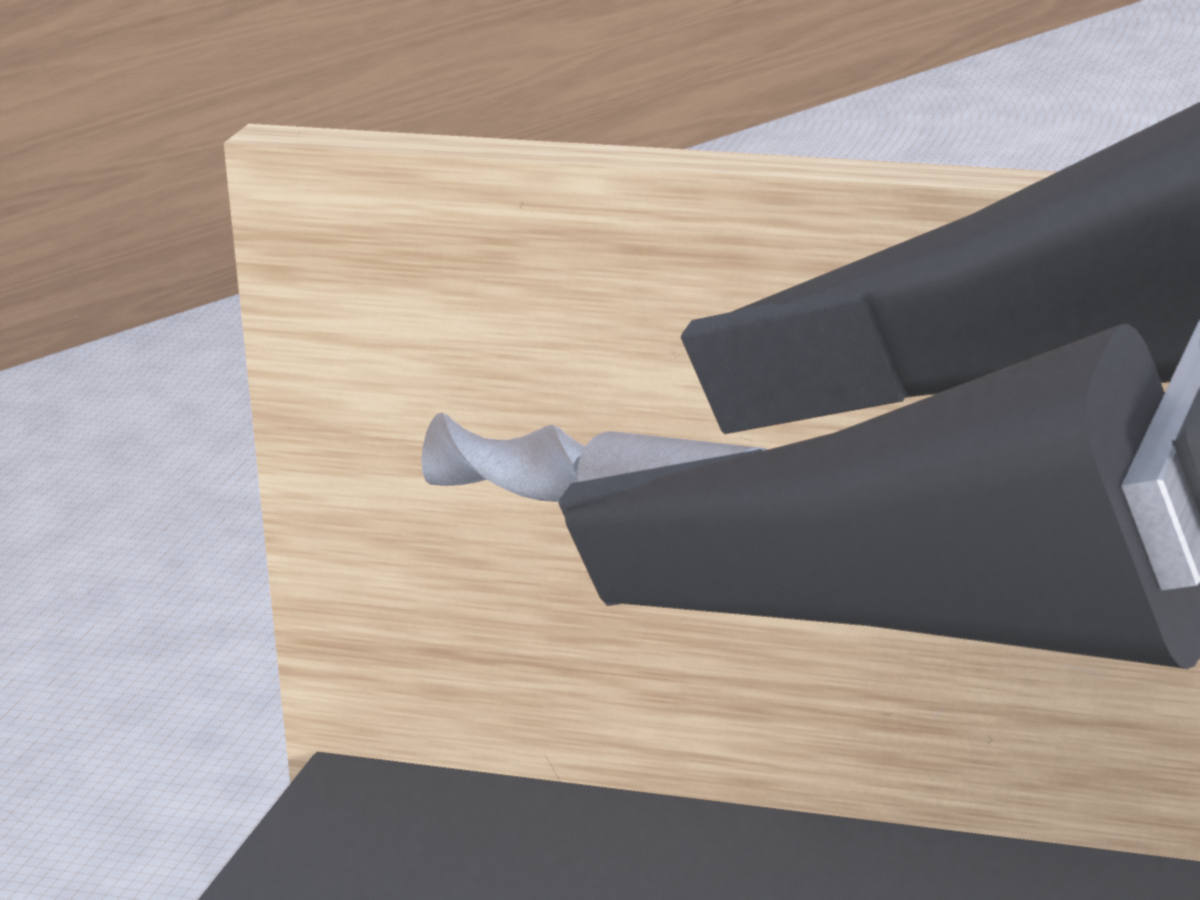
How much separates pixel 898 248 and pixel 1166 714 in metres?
0.527

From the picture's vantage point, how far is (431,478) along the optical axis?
1.773 feet

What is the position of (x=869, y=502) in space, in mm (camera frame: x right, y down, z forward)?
(37, 7, 430)

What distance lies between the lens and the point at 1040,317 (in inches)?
19.24

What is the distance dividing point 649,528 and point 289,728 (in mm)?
668

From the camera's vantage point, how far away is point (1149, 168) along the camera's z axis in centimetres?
47.2

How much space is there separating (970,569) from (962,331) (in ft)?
0.256

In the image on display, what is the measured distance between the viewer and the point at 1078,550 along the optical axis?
0.413 m

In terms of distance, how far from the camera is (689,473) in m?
0.462

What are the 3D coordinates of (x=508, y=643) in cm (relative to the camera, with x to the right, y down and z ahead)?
(-3.1, 6.7, 106.8)

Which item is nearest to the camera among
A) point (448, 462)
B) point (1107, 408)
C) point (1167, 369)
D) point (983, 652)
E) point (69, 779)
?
point (1107, 408)

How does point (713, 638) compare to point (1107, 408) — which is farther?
point (713, 638)

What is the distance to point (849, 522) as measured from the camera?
1.424 ft

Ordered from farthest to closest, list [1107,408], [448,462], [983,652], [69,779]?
[69,779]
[983,652]
[448,462]
[1107,408]

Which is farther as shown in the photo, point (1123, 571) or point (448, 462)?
point (448, 462)

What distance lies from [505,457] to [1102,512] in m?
0.139

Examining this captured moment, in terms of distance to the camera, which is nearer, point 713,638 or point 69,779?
point 713,638

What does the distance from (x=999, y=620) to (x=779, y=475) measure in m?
0.039

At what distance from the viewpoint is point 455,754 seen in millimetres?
1094

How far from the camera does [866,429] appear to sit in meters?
0.440

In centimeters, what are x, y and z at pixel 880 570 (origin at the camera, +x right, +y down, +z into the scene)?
(3.9, 1.7, 43.6)

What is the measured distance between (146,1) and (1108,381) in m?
3.111

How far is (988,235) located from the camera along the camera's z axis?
1.603 ft
